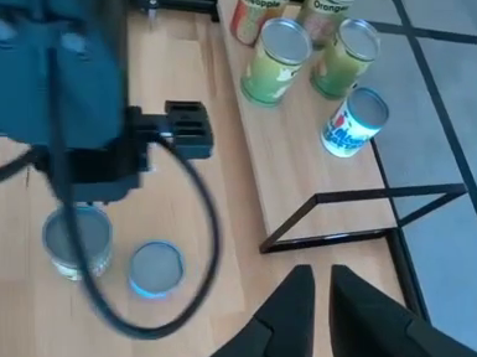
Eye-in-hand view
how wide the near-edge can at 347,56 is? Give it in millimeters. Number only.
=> 65
